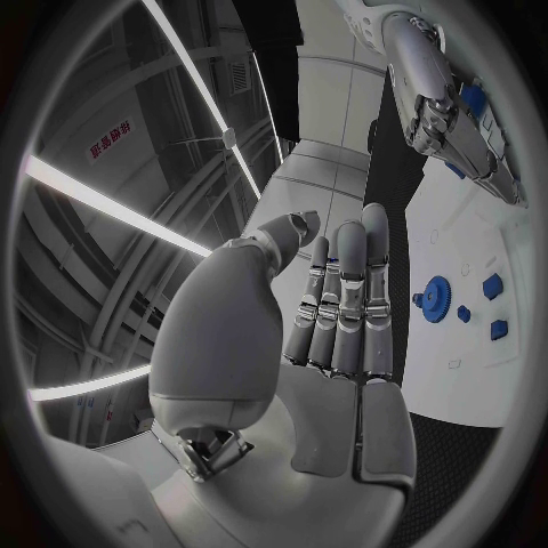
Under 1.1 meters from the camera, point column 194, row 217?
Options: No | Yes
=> No
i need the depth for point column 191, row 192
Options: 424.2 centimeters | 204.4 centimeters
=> 204.4 centimeters
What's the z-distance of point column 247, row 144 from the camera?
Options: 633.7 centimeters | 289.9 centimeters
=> 289.9 centimeters
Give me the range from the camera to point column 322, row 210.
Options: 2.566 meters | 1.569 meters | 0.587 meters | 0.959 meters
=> 1.569 meters
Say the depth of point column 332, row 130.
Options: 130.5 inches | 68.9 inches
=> 68.9 inches
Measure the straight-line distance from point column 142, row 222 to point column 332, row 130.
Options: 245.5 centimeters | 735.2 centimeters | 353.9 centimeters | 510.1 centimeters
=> 245.5 centimeters
